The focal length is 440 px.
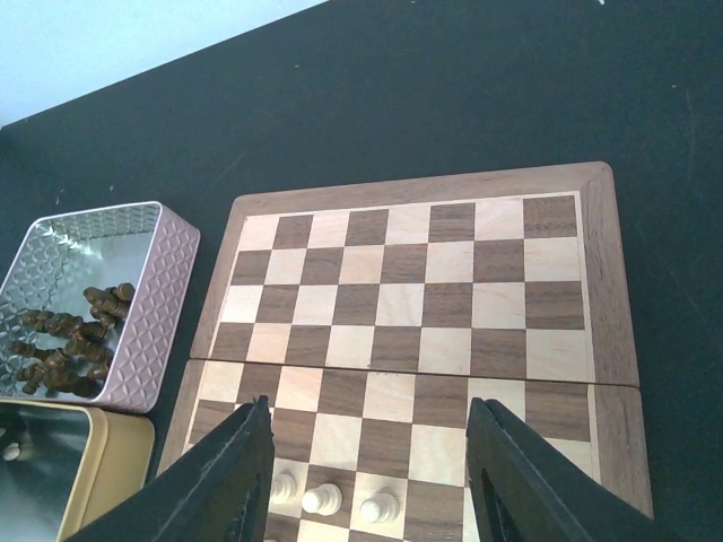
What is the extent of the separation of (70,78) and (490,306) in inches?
27.37

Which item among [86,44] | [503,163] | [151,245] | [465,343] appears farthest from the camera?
[86,44]

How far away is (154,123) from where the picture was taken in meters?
0.525

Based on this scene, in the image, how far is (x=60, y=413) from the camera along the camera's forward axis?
376mm

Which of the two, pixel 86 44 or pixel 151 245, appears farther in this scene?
pixel 86 44

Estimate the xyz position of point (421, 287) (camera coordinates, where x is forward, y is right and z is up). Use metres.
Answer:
(0.286, 0.042, -0.010)

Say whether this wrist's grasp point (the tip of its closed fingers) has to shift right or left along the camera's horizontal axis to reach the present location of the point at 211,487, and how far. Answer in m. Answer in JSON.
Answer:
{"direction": "left", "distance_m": 0.023}

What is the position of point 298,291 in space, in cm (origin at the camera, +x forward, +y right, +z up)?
(31.8, -4.2, -1.4)

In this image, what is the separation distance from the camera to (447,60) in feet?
1.307

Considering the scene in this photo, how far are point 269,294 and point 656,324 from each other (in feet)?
0.818

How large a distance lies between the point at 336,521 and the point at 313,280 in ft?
0.501

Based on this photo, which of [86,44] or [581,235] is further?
[86,44]

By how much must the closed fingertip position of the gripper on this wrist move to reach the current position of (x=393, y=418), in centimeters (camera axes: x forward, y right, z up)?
(16.2, 1.9, -5.2)

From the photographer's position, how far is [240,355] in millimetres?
313

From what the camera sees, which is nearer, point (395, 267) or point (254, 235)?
point (395, 267)

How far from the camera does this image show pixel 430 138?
367mm

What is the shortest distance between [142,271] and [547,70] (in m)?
0.362

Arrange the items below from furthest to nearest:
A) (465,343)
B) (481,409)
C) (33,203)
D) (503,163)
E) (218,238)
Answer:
1. (33,203)
2. (218,238)
3. (503,163)
4. (465,343)
5. (481,409)

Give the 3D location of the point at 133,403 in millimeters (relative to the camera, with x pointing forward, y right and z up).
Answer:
(332, -169, -99)

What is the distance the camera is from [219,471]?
6.5 centimetres

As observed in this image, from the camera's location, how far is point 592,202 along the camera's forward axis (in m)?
0.271

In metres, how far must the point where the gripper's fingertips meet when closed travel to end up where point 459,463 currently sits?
0.165

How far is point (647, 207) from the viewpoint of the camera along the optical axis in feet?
0.926

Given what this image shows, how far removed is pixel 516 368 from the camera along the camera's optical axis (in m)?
0.246

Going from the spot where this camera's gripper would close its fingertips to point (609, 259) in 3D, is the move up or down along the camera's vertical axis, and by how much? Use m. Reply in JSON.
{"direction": "up", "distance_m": 0.041}

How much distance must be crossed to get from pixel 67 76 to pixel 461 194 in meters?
0.638

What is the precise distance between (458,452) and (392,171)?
0.732 feet
